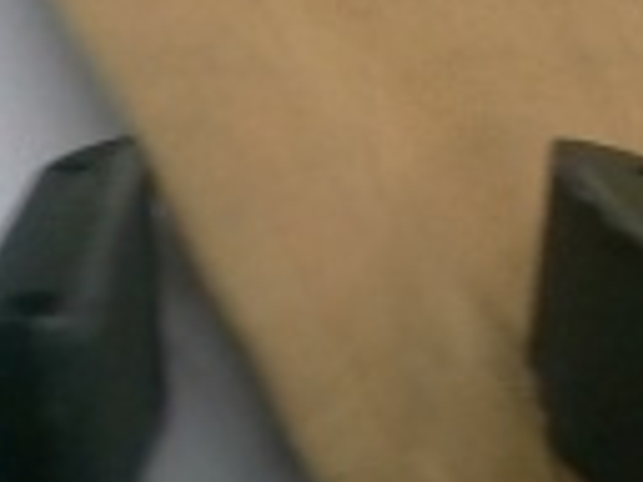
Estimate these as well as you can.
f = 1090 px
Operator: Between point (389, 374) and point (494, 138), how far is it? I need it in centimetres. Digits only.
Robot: 2.9
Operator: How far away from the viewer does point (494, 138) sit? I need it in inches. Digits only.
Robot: 4.4
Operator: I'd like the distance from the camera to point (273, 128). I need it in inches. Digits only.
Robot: 4.2
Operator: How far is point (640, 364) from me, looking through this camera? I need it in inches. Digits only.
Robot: 3.2
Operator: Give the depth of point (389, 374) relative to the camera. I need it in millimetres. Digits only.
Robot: 98
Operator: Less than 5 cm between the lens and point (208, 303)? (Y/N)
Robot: N.
